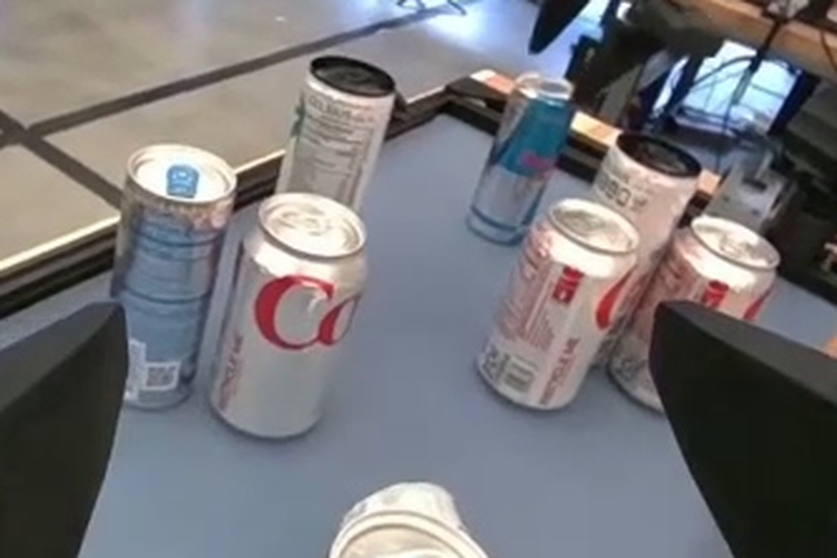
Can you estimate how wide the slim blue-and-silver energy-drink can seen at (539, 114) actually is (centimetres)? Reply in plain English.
The slim blue-and-silver energy-drink can seen at (539, 114) measures 5.0 cm across.
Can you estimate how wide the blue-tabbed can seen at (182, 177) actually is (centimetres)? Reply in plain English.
The blue-tabbed can seen at (182, 177) measures 5.1 cm across.
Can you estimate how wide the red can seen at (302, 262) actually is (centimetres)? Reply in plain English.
The red can seen at (302, 262) measures 6.0 cm across.
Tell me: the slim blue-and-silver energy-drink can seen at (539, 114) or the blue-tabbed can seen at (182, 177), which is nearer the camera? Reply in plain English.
Between the slim blue-and-silver energy-drink can seen at (539, 114) and the blue-tabbed can seen at (182, 177), the one more in the foreground is the blue-tabbed can.
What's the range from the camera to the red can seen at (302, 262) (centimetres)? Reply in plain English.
The distance from the camera to the red can seen at (302, 262) is 38.8 cm.
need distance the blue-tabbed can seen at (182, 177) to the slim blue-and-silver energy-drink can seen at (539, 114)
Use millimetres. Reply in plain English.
The vector from the blue-tabbed can seen at (182, 177) to the slim blue-and-silver energy-drink can seen at (539, 114) has a length of 338 mm.
